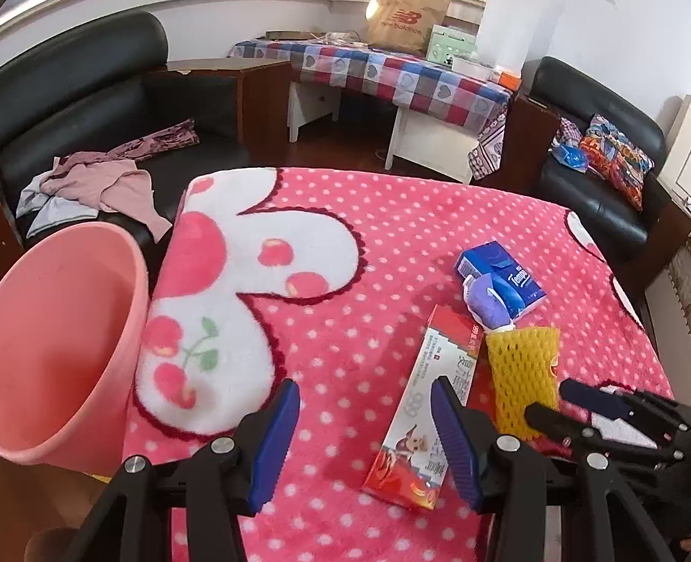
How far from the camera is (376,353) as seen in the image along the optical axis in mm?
213

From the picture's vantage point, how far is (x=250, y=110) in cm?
65.3

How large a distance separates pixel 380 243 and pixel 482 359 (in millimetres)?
137

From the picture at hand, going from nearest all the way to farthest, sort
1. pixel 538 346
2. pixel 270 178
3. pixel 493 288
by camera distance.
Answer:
pixel 538 346 → pixel 493 288 → pixel 270 178

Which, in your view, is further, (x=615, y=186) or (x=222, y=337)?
(x=615, y=186)

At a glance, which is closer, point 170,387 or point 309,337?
point 170,387

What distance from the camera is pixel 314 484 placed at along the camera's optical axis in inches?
5.88

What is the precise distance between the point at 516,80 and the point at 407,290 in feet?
4.52

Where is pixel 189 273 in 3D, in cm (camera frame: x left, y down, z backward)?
(12.5, -0.8, -23.1)

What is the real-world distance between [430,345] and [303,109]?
1.56 m

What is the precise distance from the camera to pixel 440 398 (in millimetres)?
104

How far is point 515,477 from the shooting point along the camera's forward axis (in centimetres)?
5.6

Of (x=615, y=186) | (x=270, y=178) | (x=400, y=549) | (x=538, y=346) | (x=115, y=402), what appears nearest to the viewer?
(x=400, y=549)

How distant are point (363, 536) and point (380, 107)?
1991 millimetres

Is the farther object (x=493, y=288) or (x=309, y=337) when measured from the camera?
(x=493, y=288)

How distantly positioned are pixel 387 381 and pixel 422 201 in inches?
8.34

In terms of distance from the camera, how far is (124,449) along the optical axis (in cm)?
13.6

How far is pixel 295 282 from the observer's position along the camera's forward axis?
0.24m

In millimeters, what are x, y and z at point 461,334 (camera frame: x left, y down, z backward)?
(-79, 36, -203)

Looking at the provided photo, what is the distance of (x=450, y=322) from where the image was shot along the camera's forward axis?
0.21m

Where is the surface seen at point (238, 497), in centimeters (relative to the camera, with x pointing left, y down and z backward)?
(2.7, 5.0, -5.9)

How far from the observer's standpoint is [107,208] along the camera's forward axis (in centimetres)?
47.4

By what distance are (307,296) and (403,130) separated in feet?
4.00
